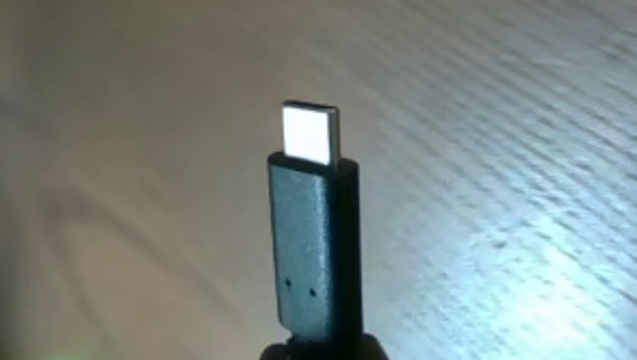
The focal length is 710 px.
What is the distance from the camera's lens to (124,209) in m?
0.28

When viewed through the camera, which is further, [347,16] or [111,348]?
[111,348]

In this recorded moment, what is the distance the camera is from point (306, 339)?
0.09 metres

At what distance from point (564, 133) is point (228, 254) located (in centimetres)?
12.6

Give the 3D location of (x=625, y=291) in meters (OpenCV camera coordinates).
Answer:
(0.069, 0.025, 0.161)

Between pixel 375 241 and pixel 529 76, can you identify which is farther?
pixel 375 241

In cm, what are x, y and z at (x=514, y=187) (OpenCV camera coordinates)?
(4.7, 0.2, 17.2)

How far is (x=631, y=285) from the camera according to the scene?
16.0cm

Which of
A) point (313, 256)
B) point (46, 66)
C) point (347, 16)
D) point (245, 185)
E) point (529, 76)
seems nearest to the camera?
point (313, 256)

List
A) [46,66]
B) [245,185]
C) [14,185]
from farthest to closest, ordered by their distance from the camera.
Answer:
[14,185] → [46,66] → [245,185]

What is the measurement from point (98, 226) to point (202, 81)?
0.10m

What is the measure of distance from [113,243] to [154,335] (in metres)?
0.04

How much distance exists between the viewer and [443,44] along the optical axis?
17.6 centimetres

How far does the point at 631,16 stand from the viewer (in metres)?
0.15

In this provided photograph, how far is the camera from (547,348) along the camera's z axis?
17.6 centimetres

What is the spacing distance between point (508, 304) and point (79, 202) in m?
0.20

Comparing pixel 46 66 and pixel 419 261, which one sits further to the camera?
pixel 46 66

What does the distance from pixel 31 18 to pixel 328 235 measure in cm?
25.7

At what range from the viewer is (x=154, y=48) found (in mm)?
249

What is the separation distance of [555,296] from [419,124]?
0.05 metres

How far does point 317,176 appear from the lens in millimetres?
87

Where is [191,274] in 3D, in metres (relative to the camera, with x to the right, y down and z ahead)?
(-0.047, 0.035, 0.262)

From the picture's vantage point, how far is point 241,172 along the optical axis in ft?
0.76
